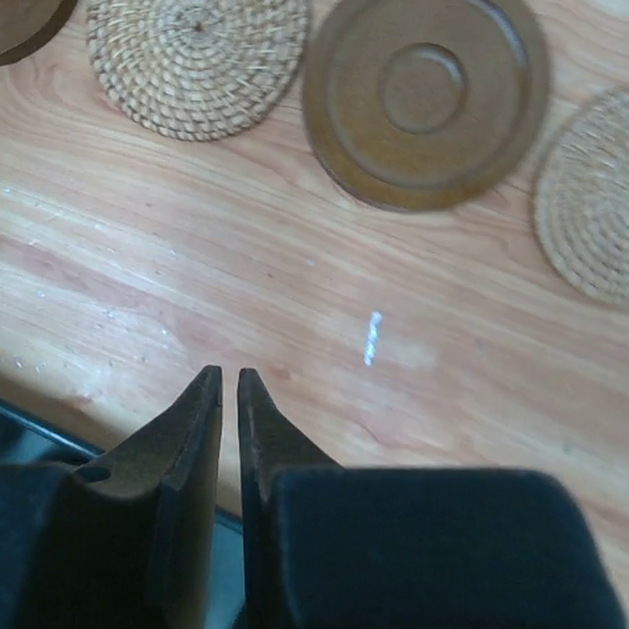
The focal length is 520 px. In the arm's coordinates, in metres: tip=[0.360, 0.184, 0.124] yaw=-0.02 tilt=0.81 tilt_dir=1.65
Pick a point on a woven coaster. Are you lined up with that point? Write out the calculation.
Woven coaster: at (197, 69)
Where the gripper would land, going straight down: (261, 340)
Gap right in the picture ~ -0.030 m
Gap up in the picture ~ 0.131 m
Picture right, in the arm's axes = (cos(yaw), sin(yaw)) = (cos(-0.02), sin(-0.02)) = (1.000, -0.020)
Picture up, in the arm's axes = (-sin(yaw), cos(yaw)) = (0.020, 1.000)
Move = gap right * picture right + gap up * picture up = -0.030 * (1.000, -0.020) + 0.131 * (0.020, 1.000) = (-0.027, 0.132) m
New position = tip + move = (0.360, 0.184) + (-0.027, 0.132) = (0.333, 0.316) m
Length of the move = sqrt((-0.027)**2 + 0.132**2) = 0.135 m
Lined up (within 0.02 m)? 0.135 >= 0.02, so no
